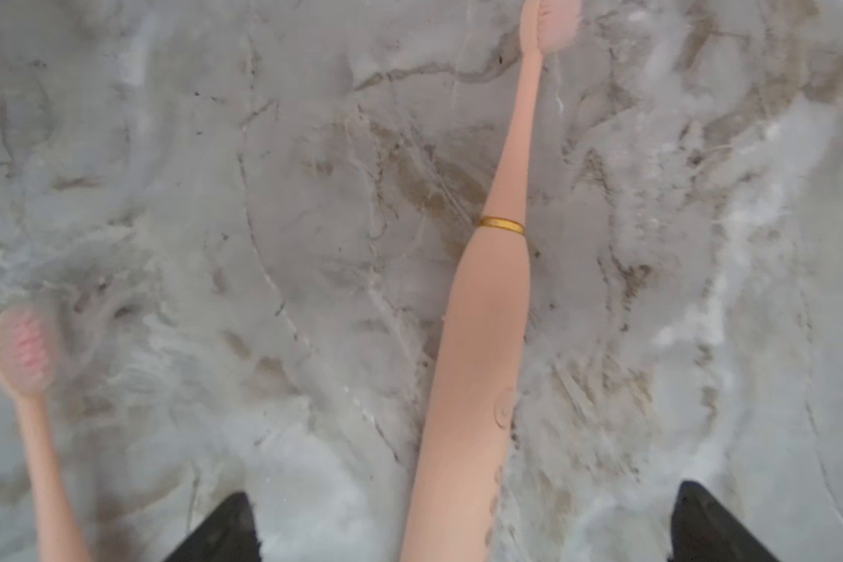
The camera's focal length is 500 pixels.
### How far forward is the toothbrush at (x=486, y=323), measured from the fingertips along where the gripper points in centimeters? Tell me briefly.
Estimated 5.0 cm.

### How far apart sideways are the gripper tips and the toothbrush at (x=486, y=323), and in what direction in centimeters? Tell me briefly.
Roughly 0.8 cm right for the toothbrush at (x=486, y=323).

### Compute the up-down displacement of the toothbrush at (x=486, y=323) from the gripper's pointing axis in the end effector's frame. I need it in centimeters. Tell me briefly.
Shift 0.4 cm up to line up.

